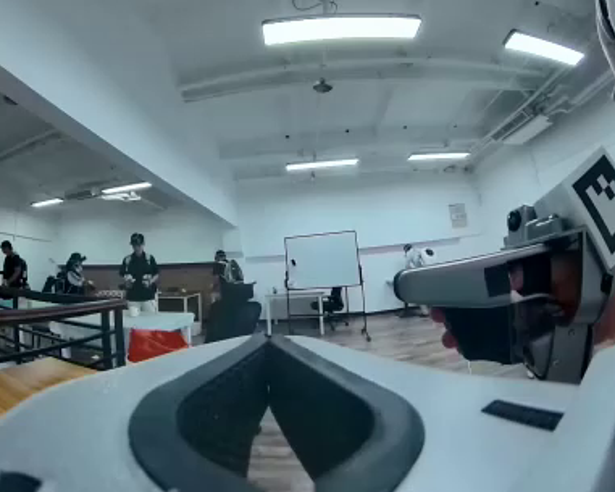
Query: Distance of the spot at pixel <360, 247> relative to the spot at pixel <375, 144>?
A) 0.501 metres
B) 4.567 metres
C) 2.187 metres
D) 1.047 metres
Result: C) 2.187 metres
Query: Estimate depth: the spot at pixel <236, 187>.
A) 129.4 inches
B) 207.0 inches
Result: B) 207.0 inches
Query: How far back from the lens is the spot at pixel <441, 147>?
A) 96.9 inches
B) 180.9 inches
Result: B) 180.9 inches
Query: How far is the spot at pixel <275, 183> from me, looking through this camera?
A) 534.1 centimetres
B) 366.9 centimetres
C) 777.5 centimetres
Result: A) 534.1 centimetres
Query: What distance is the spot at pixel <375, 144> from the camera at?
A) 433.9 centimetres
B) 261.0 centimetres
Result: A) 433.9 centimetres
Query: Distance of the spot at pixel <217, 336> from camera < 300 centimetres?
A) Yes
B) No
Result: A) Yes
